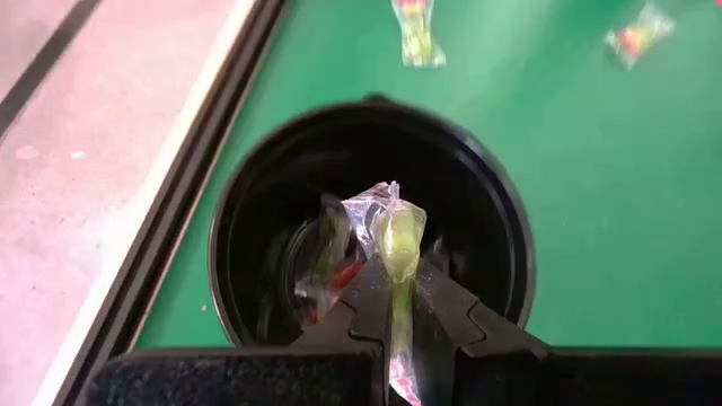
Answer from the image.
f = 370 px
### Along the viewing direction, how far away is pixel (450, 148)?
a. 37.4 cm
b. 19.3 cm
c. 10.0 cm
b

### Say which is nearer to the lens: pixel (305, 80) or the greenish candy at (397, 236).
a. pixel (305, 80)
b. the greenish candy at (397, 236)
b

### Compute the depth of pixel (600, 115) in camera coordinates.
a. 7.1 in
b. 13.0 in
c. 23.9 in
b

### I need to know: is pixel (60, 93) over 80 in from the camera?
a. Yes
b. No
b

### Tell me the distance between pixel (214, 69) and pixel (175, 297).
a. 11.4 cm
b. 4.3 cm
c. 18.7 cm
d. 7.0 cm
c

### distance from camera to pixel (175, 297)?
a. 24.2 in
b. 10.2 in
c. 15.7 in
b

